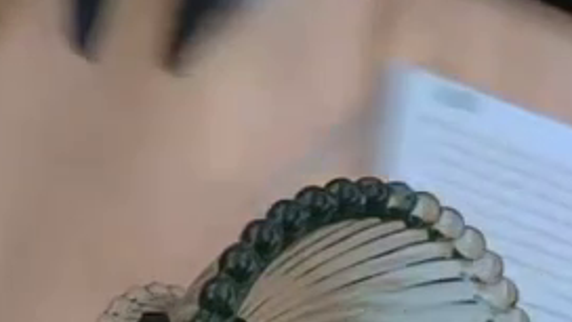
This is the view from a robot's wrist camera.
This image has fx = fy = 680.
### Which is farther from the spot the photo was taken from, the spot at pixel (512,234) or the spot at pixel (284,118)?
spot at pixel (284,118)

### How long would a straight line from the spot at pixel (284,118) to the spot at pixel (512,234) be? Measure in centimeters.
20.0

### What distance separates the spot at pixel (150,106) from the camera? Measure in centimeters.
42.5

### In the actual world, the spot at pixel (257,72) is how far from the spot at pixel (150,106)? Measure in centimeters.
8.1

